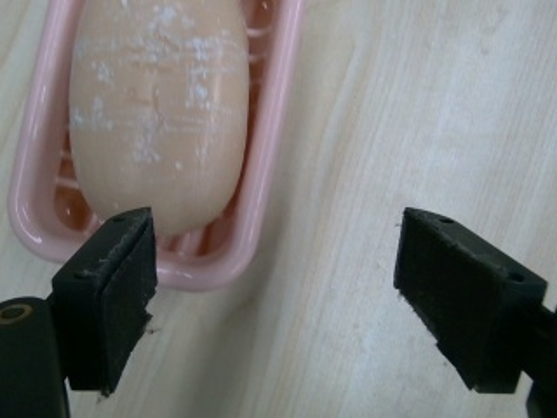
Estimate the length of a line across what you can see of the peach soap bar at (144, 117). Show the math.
Physical size ≈ 5.5 cm
Edge pixels: (70, 117), (246, 117)
Size in pixels = 246 - 70 = 176 px
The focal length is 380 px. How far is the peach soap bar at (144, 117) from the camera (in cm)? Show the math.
Distance from the camera = focal length * physical size / size in pixels = 380 * 5.5 / 176 = 11.9 cm
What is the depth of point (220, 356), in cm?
15.4
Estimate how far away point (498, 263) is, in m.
0.069
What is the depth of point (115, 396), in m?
0.155
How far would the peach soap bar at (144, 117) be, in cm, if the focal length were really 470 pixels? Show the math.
Distance from the camera = focal length * physical size / size in pixels = 470 * 5.5 / 176 = 14.7 cm
